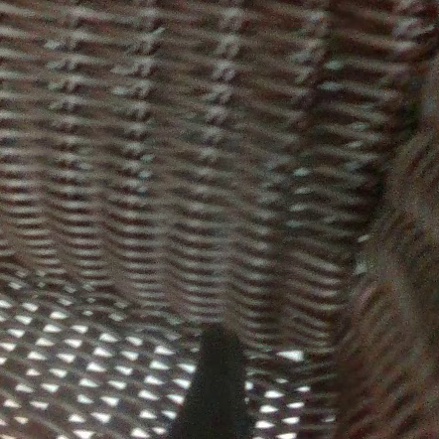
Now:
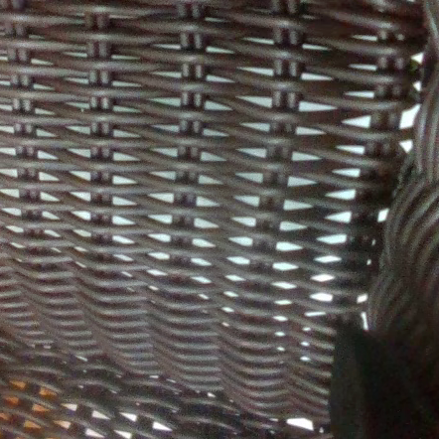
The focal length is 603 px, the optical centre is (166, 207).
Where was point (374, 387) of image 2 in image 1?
on the gripper
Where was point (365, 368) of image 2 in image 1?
on the gripper
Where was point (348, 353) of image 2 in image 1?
on the gripper
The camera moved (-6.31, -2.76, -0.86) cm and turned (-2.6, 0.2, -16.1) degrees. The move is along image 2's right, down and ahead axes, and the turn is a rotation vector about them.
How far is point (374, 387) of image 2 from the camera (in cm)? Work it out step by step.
Match in image 1: it moves with the camera, so can't triangulate
Depth by eye ≈ 9.8 cm
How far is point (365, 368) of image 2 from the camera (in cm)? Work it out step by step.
Match in image 1: it moves with the camera, so can't triangulate
Depth by eye ≈ 10.4 cm
